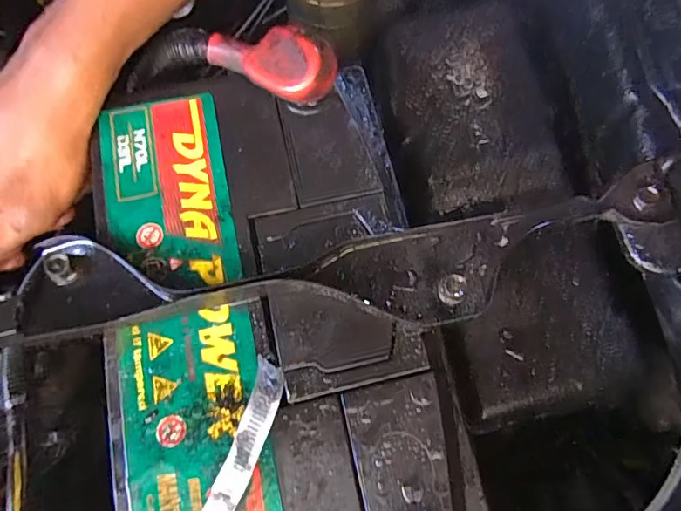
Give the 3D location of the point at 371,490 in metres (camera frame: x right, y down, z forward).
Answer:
(0.014, 0.108, 0.226)

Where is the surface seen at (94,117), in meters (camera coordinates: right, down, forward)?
(-0.139, -0.078, 0.289)

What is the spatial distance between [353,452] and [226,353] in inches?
3.09

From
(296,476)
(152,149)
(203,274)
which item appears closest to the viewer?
(296,476)

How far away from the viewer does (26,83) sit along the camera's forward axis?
266mm

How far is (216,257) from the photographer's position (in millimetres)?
263

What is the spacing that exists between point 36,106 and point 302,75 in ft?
0.463

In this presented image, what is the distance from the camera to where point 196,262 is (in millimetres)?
263

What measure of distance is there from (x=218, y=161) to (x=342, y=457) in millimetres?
173

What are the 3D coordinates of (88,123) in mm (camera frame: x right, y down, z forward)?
(-142, -74, 287)

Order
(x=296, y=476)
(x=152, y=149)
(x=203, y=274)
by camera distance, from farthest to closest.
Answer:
(x=152, y=149), (x=203, y=274), (x=296, y=476)

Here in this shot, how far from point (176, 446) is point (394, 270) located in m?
0.136

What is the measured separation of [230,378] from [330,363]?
0.161ft

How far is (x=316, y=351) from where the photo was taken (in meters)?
0.248

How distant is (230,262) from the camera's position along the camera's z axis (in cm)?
26.2

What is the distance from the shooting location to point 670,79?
0.268m

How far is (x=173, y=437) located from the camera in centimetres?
23.4

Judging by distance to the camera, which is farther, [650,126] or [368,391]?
[650,126]

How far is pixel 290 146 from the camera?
29.4 cm

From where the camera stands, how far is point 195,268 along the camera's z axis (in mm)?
262

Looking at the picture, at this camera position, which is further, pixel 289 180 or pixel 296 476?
pixel 289 180

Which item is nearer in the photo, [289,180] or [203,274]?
[203,274]

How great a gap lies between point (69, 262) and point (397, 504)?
0.203m
